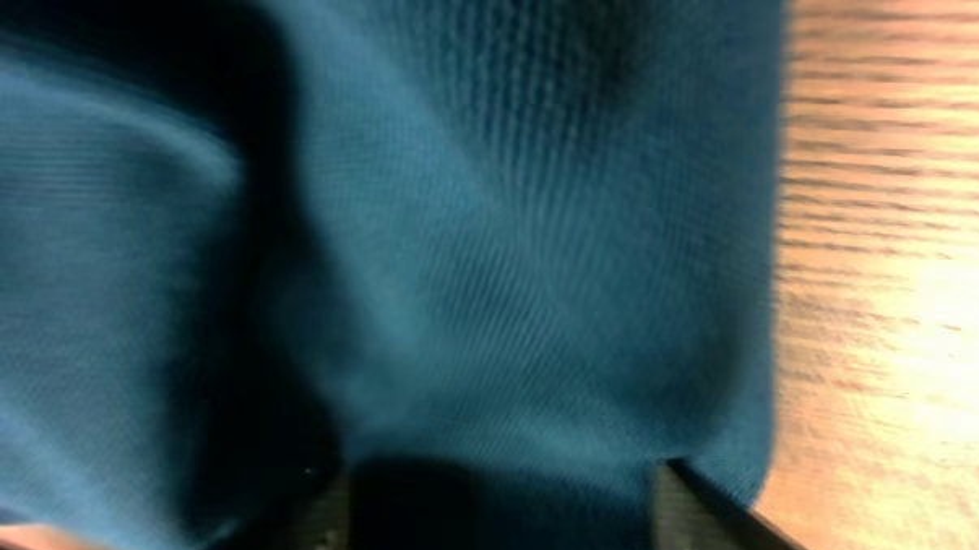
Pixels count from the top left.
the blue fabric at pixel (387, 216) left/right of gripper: left
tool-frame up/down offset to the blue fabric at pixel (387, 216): 47 mm up
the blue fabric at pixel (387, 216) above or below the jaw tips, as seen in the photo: above
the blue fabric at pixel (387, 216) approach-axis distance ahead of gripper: 11 mm
